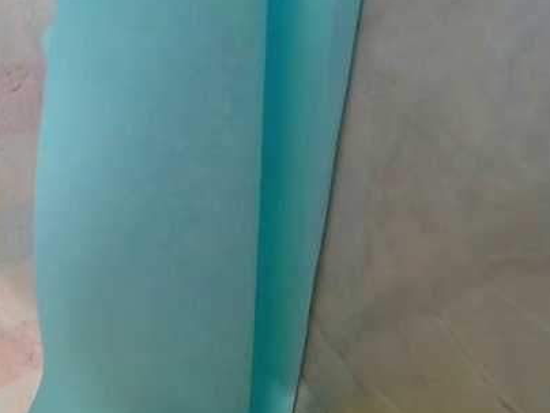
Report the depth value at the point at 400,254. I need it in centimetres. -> Estimated at 7.0 cm.
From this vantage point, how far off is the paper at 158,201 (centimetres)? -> 7.8 cm.
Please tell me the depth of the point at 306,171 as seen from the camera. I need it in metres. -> Roughly 0.073 m.
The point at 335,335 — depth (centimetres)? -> The depth is 8.2 cm.
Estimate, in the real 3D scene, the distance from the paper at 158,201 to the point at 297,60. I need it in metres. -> 0.028 m or so.
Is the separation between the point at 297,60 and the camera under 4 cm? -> No
